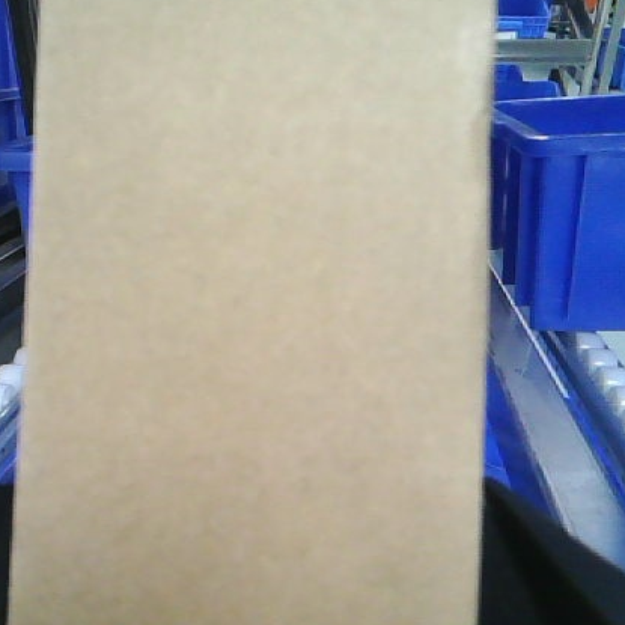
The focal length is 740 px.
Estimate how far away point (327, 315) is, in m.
0.083
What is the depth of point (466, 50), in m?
0.078
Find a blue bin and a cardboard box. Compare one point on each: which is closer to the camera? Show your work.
Blue bin: pixel (597, 214), depth ≈ 58.8 cm
Cardboard box: pixel (261, 261), depth ≈ 8.3 cm
Comparison: 8.3 < 58.8
Closer to the camera: cardboard box
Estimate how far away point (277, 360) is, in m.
0.083
